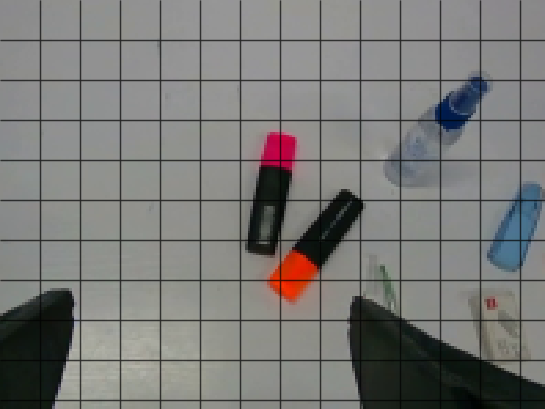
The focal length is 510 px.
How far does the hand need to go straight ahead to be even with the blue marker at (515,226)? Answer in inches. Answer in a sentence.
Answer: The approach depth from the fingertips to the blue marker at (515,226) is about 8.0 inches.
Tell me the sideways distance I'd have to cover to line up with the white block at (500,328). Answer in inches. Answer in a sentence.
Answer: Seen from the wrist camera, the white block at (500,328) is offset from the fingertips by 8.5 inches right.
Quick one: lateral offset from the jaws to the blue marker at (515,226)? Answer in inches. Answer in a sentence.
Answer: Taken left-right from the claw, the blue marker at (515,226) is located 9.6 inches right.
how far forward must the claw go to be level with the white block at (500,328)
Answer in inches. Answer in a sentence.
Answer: The white block at (500,328) lies ahead of the gripper tips, along the gripper axis, by 4.8 inches.
